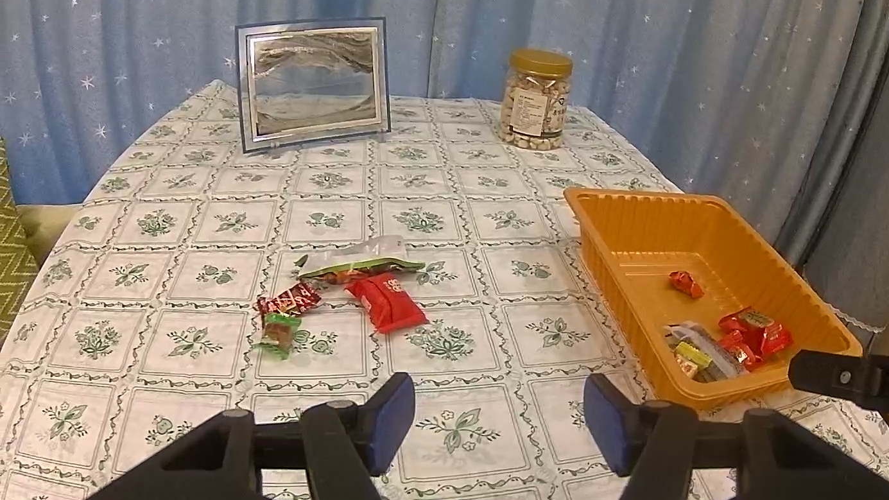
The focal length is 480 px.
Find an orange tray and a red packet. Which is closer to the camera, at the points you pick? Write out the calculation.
Orange tray: pixel (636, 238), depth: about 52.2 cm
Red packet: pixel (390, 307), depth: about 37.4 cm
Comparison: 37.4 < 52.2
Answer: red packet
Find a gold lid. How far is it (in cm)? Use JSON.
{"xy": [533, 61], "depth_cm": 66.0}
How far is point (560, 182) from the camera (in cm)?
63.7
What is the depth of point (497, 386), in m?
0.350
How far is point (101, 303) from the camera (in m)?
0.329
